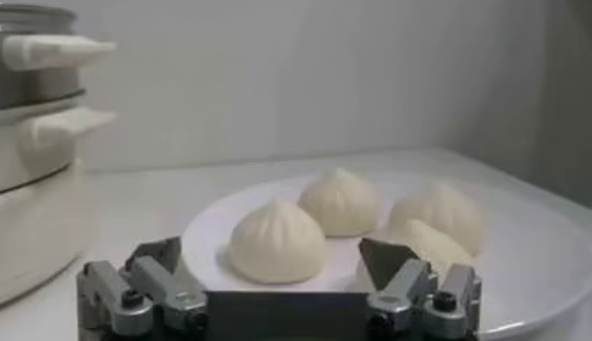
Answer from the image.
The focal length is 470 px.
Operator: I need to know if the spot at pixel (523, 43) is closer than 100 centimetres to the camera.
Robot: Yes
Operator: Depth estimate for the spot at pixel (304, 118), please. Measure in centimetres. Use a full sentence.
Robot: The z-distance from the camera to the spot at pixel (304, 118) is 74.0 centimetres.
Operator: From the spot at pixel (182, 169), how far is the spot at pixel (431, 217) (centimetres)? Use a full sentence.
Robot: The spot at pixel (182, 169) and the spot at pixel (431, 217) sit about 43.5 centimetres from each other.
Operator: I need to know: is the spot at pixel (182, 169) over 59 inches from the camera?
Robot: No
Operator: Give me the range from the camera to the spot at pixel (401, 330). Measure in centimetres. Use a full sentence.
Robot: Measured from the camera, the spot at pixel (401, 330) is 15.4 centimetres away.
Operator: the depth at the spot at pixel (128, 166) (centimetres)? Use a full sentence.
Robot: The spot at pixel (128, 166) appears at a camera distance of 69.0 centimetres.
